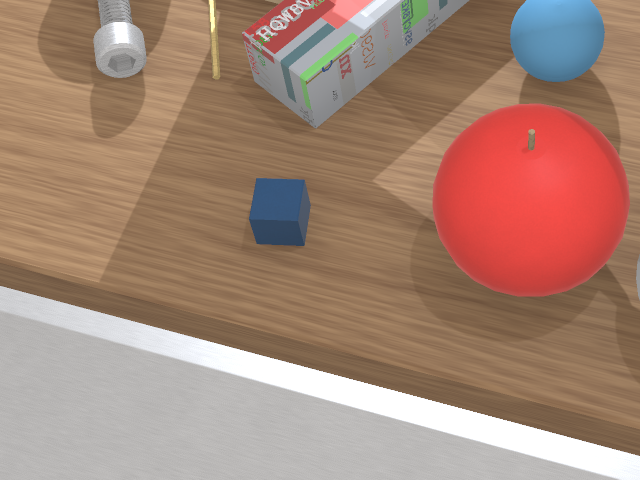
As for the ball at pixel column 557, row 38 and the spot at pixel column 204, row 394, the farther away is the spot at pixel column 204, row 394.
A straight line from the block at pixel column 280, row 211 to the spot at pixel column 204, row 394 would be 70.4 centimeters long.
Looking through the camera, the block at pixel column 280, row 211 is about 53.7 centimeters away.
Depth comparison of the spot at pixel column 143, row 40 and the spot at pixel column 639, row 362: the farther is the spot at pixel column 143, row 40.
